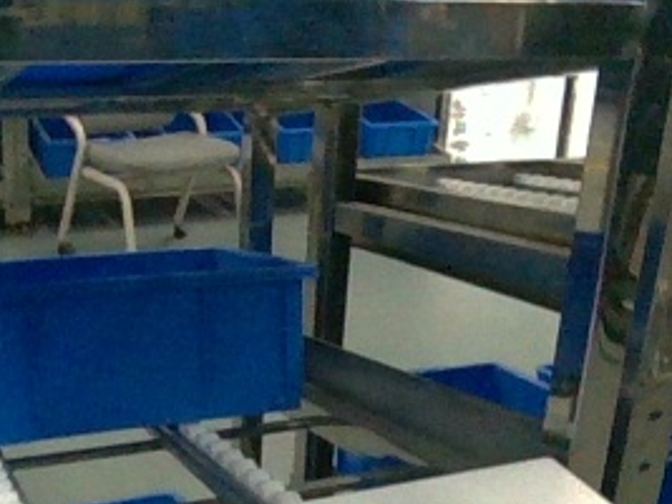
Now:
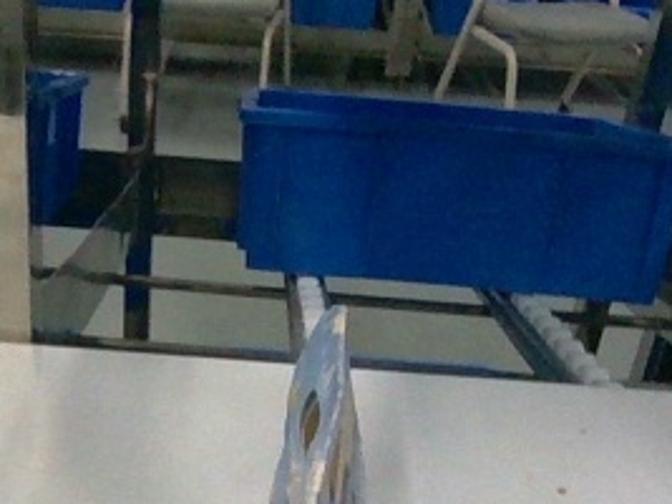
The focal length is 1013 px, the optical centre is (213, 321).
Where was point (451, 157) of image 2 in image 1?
[99, 310]
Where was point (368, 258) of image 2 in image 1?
[40, 419]
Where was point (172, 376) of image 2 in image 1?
out of view
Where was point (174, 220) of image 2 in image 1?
out of view
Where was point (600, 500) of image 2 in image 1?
out of view
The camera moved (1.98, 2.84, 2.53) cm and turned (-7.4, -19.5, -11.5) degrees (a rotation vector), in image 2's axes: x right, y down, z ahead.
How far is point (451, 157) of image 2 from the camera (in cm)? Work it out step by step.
In image 1: (99, 310)
Lens distortion: small
Corrected for the turn = (99, 310) rotated by (7.4, 19.5, 11.5) degrees = (465, 188)
Disparity in y = 188 - 157 = 31 px
Pixels from centre = 188 - 321 = -133 px
Depth = (focal length · move down - pixels from centre · move ahead) / disparity = (1013 · 2.84 - (-133) · 2.53) / 31 = (2876.92 - (-336.49)) / 31 = 3213.41 / 31 = 103.7 cm
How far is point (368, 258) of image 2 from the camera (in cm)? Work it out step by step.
In image 1: (40, 419)
Lens distortion: small
Corrected for the turn = (40, 419) rotated by (7.4, 19.5, 11.5) degrees = (383, 286)
Disparity in y = 286 - 258 = 28 px
Pixels from centre = 286 - 321 = -35 px
Depth = (focal length · move down - pixels from centre · move ahead) / disparity = (1013 · 2.84 - (-35) · 2.53) / 28 = (2876.92 - (-88.55)) / 28 = 2965.47 / 28 = 105.9 cm
